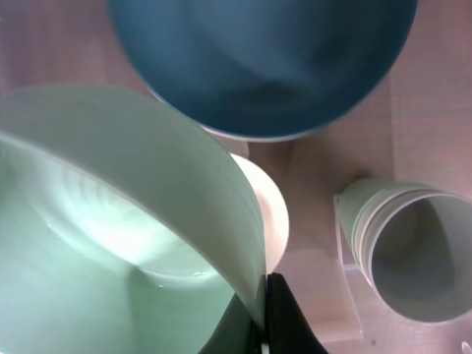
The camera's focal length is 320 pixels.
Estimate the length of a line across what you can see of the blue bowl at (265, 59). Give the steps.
Physical size ≈ 16.7 cm
Opposite edges: (137, 70), (388, 70)
Size in the image = 388 - 137 = 251 px
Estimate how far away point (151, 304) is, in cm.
14.1
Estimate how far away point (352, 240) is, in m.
0.213
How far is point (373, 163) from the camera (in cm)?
29.8
